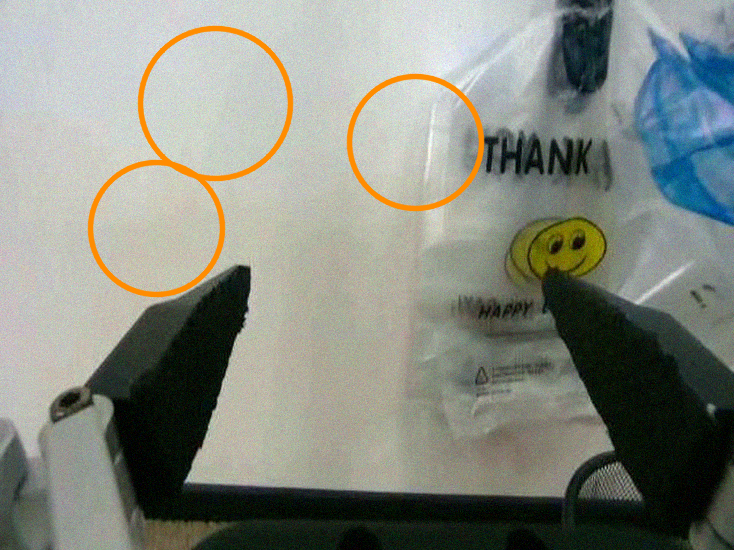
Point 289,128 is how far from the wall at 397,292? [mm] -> Approximately 209 mm.
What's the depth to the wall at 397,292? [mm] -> Roughly 503 mm.
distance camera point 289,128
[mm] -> 453 mm.
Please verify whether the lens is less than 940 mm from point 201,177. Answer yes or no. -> Yes.
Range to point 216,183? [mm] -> It's about 466 mm away.
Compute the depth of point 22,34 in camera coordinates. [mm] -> Roughly 423 mm.
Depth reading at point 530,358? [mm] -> I'd estimate 472 mm.
